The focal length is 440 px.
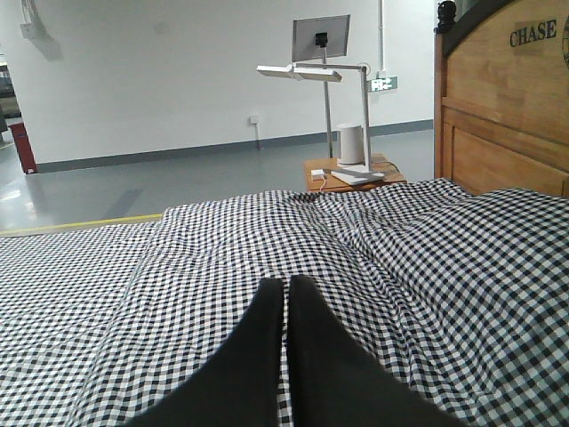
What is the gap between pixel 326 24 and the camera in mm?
2181

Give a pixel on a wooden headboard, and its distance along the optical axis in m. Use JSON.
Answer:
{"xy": [507, 107], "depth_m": 1.117}

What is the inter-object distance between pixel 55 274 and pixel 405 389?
1.380m

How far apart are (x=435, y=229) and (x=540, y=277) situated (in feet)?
0.892

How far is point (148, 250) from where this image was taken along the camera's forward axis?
1.221 metres

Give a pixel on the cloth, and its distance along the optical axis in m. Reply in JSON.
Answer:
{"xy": [428, 286], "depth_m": 0.833}

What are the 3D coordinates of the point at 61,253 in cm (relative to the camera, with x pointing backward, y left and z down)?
(-139.9, 71.2, 16.7)

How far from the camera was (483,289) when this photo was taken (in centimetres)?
73.7

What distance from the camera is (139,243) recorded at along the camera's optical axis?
55.25 inches

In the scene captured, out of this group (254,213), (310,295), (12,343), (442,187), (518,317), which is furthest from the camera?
(442,187)

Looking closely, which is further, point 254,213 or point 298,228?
point 254,213

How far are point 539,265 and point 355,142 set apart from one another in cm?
129.9

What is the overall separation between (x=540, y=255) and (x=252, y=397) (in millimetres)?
773

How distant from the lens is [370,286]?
95.7 cm

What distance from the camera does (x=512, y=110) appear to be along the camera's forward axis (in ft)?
3.589

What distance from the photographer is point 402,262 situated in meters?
0.929

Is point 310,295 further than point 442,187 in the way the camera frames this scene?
No

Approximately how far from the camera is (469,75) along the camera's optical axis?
1303mm

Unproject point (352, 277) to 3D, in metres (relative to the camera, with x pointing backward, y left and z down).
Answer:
(-0.964, -0.148, 0.171)
